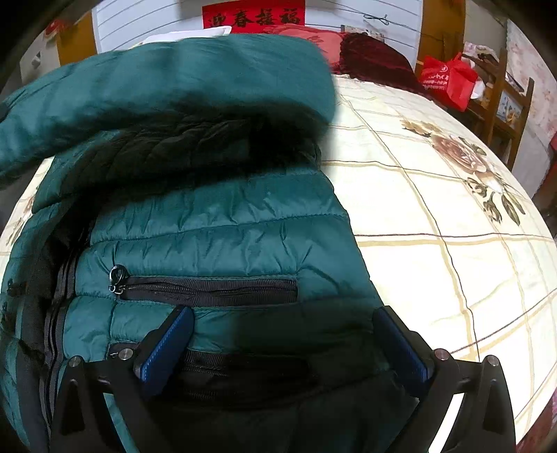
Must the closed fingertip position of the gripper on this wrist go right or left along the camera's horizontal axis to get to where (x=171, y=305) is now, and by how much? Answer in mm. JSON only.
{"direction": "left", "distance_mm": 61}

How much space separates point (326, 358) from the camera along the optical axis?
0.091 m

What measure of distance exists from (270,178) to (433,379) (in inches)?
6.32

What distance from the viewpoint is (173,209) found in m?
0.143

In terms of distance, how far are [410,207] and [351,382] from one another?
0.542 ft

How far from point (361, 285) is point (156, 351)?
105 millimetres

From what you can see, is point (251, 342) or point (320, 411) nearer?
point (320, 411)

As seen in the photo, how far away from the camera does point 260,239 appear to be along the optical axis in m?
0.126

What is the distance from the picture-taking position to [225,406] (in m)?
0.076

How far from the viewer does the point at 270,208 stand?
14.0cm

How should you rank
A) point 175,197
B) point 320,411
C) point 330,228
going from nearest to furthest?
point 320,411, point 330,228, point 175,197

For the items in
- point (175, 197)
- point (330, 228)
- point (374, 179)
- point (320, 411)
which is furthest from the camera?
point (374, 179)

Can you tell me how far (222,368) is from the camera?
0.290 feet

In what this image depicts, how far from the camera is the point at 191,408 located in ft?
0.236

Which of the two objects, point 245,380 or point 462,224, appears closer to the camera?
point 245,380

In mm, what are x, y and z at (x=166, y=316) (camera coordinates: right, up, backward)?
(-62, -37, -101)

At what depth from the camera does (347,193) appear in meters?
0.185

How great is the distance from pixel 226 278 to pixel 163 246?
0.050 m

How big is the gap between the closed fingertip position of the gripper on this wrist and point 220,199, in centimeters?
8.6

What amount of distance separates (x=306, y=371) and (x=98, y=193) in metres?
0.243

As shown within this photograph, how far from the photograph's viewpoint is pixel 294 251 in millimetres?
122

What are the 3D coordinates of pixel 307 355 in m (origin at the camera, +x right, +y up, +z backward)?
(0.013, -0.051, -0.093)

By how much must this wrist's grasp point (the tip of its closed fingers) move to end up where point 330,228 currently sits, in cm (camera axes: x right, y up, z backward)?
(3.0, 4.8, -0.1)

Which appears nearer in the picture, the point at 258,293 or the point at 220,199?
the point at 258,293

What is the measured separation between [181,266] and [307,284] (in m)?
0.073

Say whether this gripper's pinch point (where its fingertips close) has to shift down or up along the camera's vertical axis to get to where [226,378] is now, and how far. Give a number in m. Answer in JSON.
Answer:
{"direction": "down", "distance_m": 0.025}

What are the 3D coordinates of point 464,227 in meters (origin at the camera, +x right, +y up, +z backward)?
(0.193, 0.022, -0.164)
